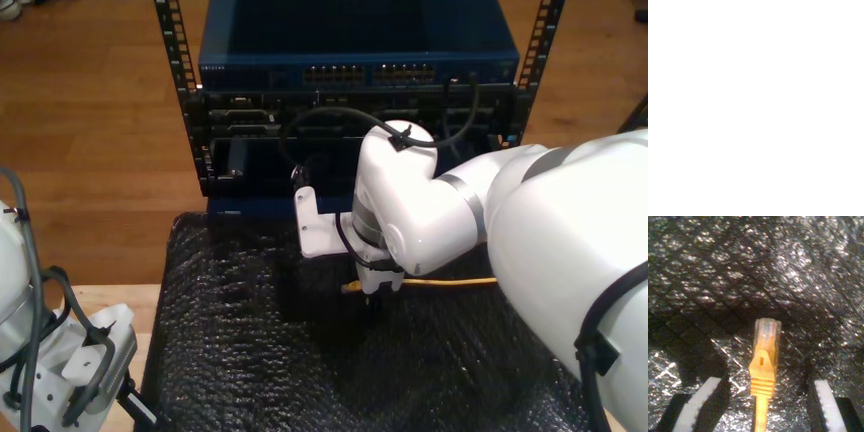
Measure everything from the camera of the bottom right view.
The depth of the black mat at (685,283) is 0.123 m.
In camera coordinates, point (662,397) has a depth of 0.142 m.
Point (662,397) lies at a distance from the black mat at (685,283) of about 0.060 m.
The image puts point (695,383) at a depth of 0.141 m.
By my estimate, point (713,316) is 0.130 m from the camera.
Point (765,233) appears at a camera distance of 0.119 m.
